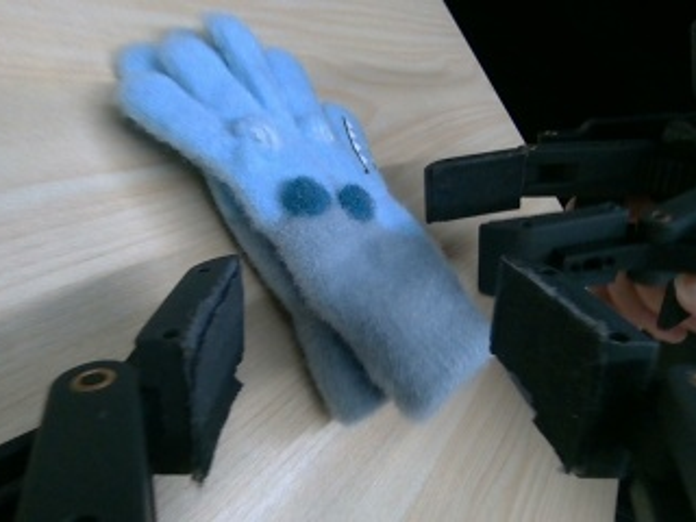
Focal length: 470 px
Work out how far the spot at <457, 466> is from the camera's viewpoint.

About 169 millimetres.

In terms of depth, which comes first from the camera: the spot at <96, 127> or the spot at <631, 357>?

The spot at <631, 357>.

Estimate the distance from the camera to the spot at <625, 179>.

About 189 millimetres.

